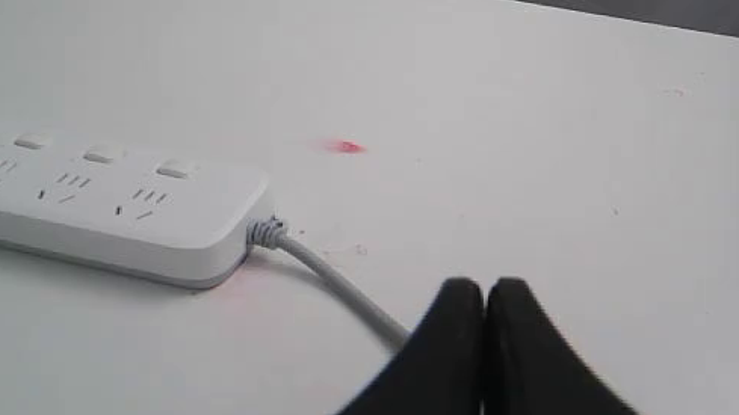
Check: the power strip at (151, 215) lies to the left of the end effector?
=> yep
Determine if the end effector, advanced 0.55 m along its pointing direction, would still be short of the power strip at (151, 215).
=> nope
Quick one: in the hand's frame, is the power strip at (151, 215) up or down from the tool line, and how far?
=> 0.077 m down
